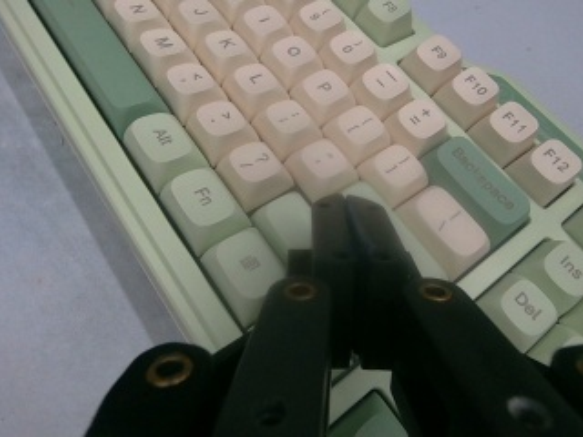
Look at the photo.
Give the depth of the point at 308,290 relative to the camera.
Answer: 7.3 centimetres.
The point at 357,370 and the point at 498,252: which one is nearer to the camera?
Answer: The point at 357,370.
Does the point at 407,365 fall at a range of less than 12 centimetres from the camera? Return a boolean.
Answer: True
